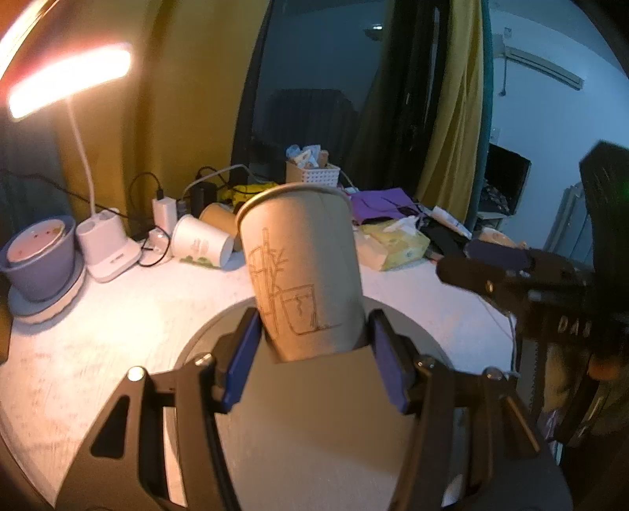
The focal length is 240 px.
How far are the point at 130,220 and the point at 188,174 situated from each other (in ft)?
0.45

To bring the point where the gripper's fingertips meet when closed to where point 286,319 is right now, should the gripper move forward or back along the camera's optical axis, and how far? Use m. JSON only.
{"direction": "back", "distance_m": 0.029}

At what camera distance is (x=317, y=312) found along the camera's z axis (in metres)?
0.10

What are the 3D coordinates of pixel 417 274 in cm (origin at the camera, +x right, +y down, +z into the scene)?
(19.0, 3.6, 40.9)

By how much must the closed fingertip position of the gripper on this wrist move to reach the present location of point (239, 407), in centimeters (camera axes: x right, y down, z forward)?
(-6.6, 10.2, 4.8)

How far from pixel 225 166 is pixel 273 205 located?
1.332ft

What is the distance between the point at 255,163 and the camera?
1.899 feet

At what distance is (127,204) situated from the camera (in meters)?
0.32

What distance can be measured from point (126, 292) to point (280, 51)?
622 mm

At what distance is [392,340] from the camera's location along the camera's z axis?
90mm

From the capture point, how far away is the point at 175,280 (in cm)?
30.9

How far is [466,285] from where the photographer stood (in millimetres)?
120

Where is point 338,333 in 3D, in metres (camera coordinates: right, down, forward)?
(0.011, 0.034, 0.102)

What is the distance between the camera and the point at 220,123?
1.248ft

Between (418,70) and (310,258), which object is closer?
(310,258)

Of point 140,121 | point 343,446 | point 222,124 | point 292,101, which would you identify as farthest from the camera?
point 292,101

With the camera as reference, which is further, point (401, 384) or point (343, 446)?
point (343, 446)

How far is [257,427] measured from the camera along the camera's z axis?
0.17 m

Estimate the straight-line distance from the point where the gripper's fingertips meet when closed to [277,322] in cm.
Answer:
3.2

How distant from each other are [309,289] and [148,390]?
7.8cm

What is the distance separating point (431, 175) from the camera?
0.99m

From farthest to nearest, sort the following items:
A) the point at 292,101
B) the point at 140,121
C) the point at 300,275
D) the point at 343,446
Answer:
the point at 292,101 > the point at 140,121 > the point at 343,446 > the point at 300,275

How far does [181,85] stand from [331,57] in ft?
1.82

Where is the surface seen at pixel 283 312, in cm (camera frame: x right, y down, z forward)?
(-1.3, 2.5, 10.3)

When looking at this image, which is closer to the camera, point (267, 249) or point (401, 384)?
point (401, 384)

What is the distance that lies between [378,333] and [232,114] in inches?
17.84

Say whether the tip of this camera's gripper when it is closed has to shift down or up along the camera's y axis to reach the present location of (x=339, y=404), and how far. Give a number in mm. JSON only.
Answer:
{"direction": "down", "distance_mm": 106}
